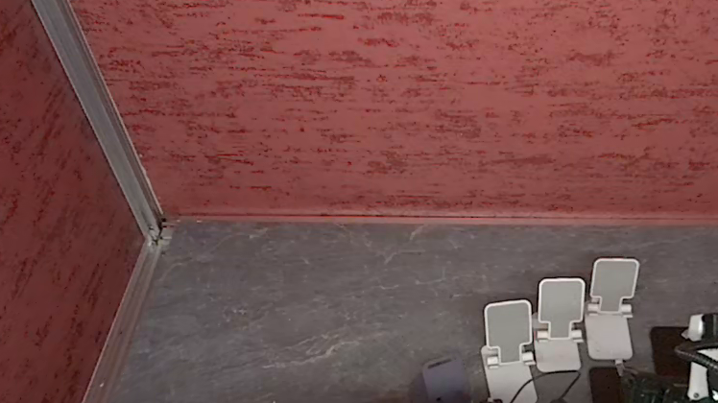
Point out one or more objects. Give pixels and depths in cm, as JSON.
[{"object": "grey round-base phone stand", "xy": [443, 381], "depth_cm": 95.5}]
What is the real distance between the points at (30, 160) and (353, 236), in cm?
49.4
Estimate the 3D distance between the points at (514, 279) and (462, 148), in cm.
23.3
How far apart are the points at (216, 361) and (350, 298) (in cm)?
22.7
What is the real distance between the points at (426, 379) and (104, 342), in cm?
56.1
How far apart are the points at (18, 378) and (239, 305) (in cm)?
31.9
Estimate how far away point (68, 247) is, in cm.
101.1
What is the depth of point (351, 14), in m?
0.95
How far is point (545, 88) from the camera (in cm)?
104.6
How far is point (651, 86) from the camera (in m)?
1.05
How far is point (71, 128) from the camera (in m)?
1.02
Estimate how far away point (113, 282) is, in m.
1.15
